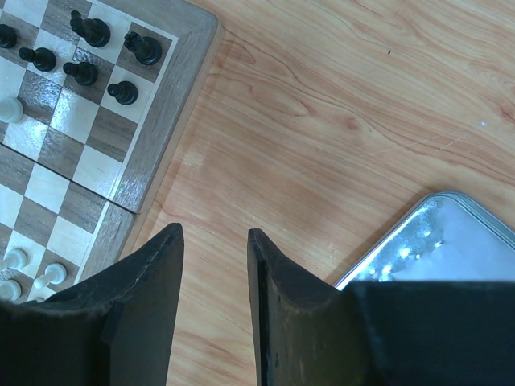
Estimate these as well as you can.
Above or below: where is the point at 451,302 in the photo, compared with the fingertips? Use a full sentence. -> The point at 451,302 appears below the fingertips in the photo.
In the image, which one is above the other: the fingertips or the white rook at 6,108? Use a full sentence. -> The white rook at 6,108 appears above the fingertips in the image.
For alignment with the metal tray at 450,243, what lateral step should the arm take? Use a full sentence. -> The lateral offset of the metal tray at 450,243 from the gripper fingertips is 15.9 cm right.
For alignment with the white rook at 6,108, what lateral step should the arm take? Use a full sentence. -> The lateral offset of the white rook at 6,108 from the gripper fingertips is 15.2 cm left.
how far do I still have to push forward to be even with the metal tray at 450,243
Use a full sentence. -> Counting only the direction the gripper points, the metal tray at 450,243 is ahead of the jaw tips by 4.2 cm.
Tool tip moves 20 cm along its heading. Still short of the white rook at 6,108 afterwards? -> Nope.
